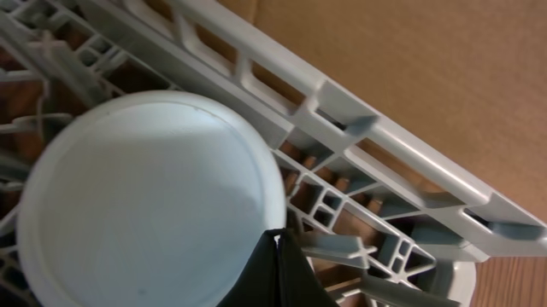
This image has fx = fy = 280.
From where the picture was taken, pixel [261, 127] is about 18.0 cm away.
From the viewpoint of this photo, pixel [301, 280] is 6.4 cm away.
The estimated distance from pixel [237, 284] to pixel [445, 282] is 19.0 cm.
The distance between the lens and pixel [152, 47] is 17.2 cm.
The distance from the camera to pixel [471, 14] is 11.4 cm.
